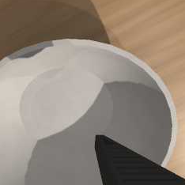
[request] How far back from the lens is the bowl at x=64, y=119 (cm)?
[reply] 19.9 cm.
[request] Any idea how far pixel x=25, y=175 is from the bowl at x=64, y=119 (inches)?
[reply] 2.0 in.
